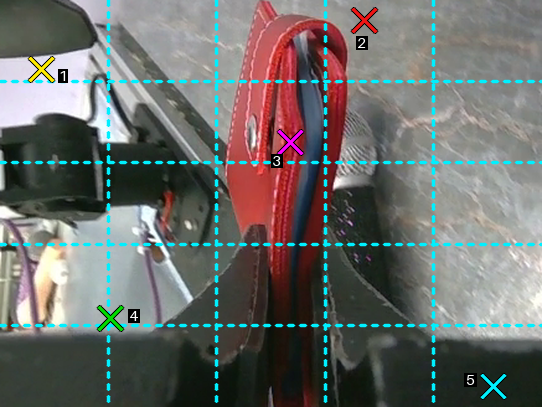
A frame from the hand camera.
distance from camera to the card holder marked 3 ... 11.3 centimetres
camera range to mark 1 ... 73.3 centimetres
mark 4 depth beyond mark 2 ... 40.6 centimetres
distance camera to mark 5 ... 3.2 centimetres
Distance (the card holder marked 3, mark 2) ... 23.1 centimetres
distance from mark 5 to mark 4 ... 73.8 centimetres
